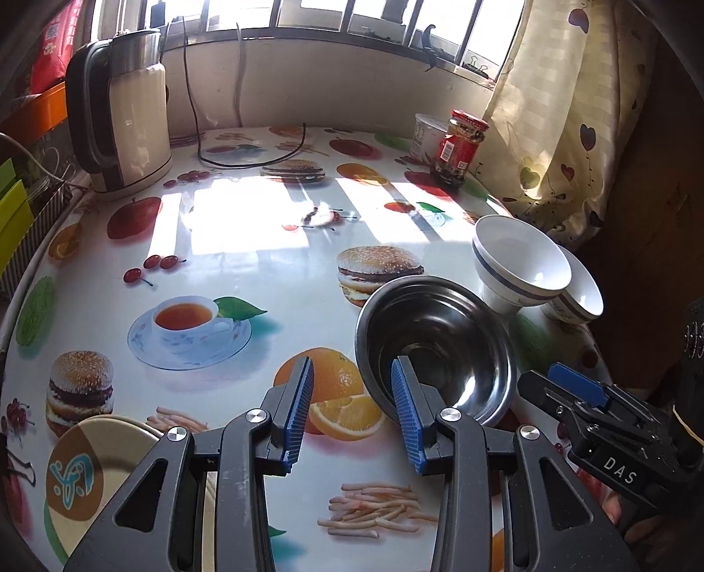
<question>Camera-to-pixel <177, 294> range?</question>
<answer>Estimated at 199 mm.</answer>
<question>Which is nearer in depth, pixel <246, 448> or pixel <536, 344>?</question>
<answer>I'd say pixel <246, 448>.</answer>
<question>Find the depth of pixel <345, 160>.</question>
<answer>About 403 mm from the camera.</answer>
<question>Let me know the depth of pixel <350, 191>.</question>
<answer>The depth is 342 mm.</answer>
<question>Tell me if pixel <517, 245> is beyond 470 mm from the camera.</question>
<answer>no</answer>
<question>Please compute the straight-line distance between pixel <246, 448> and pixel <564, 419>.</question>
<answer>Close to 156 mm.</answer>
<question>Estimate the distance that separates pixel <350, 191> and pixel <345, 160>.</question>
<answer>About 101 mm, straight-line.</answer>
